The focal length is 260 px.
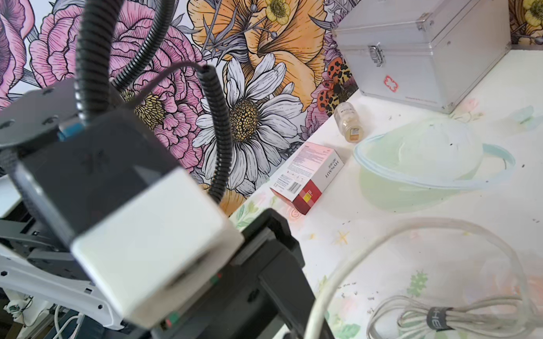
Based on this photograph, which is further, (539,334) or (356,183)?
(356,183)

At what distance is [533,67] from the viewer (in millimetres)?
383

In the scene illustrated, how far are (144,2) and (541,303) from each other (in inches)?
29.14

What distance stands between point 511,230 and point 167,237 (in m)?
0.374

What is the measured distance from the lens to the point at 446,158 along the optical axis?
387 millimetres

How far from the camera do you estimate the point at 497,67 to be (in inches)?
16.92

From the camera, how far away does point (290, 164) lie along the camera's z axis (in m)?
0.577

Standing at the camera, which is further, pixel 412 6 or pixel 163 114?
pixel 163 114

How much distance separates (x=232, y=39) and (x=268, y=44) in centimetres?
8.4

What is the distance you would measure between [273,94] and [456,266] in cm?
54.3

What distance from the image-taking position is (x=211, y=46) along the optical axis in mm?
624

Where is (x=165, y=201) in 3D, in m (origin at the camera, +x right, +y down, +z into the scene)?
(-0.025, 0.007, 0.066)

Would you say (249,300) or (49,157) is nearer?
(49,157)

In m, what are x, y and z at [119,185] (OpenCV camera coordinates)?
(-0.035, 0.004, 0.067)

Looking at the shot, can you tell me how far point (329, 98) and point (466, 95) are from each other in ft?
1.172

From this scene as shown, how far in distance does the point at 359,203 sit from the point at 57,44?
0.610m

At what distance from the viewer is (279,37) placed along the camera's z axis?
65.4 cm

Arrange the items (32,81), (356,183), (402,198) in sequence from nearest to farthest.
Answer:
(402,198)
(356,183)
(32,81)

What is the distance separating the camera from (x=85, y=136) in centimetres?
7.2

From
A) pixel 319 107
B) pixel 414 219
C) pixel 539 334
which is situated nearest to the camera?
pixel 539 334

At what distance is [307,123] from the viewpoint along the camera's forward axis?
0.749 meters

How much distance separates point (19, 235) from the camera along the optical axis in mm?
215

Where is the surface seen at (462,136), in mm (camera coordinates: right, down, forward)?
(307, -49, 392)
